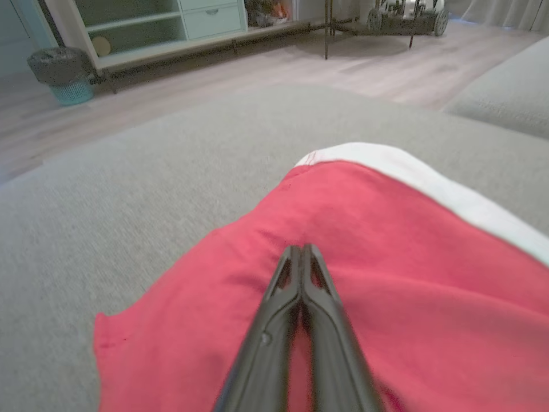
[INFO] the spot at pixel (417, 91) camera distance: 1416 millimetres
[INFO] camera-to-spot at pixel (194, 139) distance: 304 millimetres
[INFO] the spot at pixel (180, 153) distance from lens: 280 millimetres
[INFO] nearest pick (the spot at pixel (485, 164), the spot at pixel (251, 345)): the spot at pixel (251, 345)
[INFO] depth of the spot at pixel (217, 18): 1934 millimetres
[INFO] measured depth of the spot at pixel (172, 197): 222 millimetres
